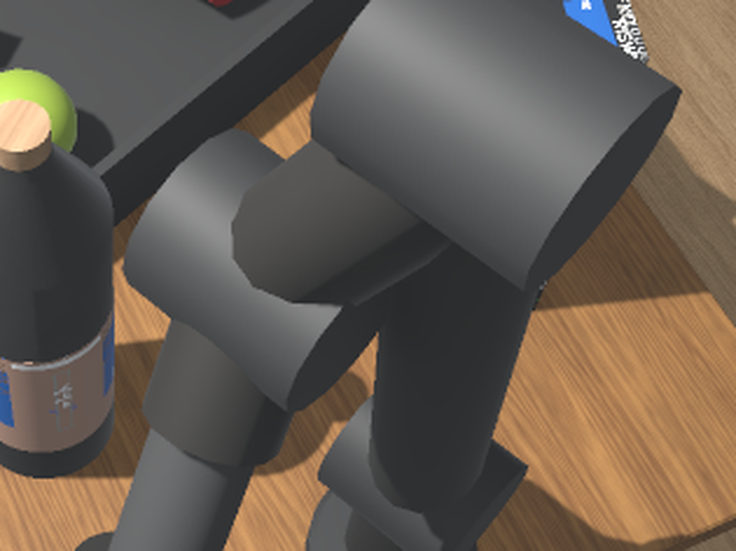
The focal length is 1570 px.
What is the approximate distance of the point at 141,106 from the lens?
43.55 inches

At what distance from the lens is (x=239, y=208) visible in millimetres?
563

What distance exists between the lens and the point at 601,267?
1.09m

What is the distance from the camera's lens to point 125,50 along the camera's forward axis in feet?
3.71

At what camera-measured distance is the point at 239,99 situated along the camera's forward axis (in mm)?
1088

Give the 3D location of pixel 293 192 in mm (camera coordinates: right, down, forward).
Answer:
(-25, -28, 528)

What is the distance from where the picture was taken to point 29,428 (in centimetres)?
89.4

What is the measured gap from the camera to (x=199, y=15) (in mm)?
1155

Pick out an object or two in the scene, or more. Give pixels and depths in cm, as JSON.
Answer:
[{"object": "bottle", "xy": [33, 295], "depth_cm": 76.3}]

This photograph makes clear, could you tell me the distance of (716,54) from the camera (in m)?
2.08
